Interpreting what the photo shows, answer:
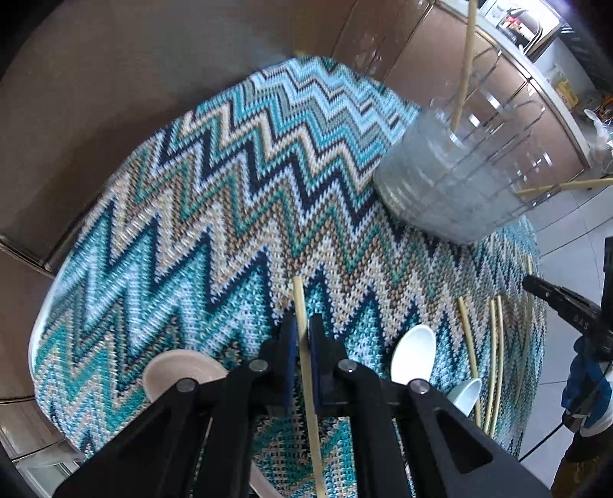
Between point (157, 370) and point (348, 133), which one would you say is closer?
point (157, 370)

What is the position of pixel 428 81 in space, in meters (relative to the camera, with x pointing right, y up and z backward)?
(0.505, 0.708, -0.643)

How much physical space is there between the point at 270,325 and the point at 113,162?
21.4 cm

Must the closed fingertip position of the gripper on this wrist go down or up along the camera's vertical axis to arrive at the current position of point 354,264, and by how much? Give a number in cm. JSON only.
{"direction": "up", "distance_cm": 3.0}

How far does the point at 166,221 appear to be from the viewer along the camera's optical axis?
0.452ft

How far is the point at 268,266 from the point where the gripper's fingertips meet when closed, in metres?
0.040

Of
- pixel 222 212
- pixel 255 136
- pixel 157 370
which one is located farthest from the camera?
pixel 255 136

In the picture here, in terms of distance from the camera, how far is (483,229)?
0.566 feet

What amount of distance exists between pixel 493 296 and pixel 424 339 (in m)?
0.150

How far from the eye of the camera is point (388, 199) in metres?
0.186

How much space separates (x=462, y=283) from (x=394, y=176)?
0.126 metres

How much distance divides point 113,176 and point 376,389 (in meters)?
0.210

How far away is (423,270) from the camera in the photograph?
18.3 centimetres

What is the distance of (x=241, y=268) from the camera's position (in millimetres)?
142

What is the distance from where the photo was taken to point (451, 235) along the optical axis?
7.52 inches

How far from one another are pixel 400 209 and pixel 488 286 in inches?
5.88

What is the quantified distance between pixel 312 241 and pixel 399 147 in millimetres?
101

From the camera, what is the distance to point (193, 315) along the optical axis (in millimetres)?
124

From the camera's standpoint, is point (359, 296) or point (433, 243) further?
point (433, 243)

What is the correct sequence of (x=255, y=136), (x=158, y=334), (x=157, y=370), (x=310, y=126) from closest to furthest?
(x=157, y=370), (x=158, y=334), (x=255, y=136), (x=310, y=126)

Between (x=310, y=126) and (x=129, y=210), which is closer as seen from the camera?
(x=129, y=210)

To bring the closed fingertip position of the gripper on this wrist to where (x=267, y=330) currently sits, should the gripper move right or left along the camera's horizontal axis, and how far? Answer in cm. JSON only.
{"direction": "left", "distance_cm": 2.1}

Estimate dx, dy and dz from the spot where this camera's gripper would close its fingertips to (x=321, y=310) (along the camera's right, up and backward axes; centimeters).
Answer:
(1.2, 0.1, -1.7)

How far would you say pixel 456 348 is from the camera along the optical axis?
0.167 metres

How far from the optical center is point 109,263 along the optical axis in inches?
4.59

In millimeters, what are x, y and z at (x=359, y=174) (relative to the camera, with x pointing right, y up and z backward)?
(51, 76, -201)

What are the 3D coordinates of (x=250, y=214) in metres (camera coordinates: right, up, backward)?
(-0.036, 0.029, -0.156)
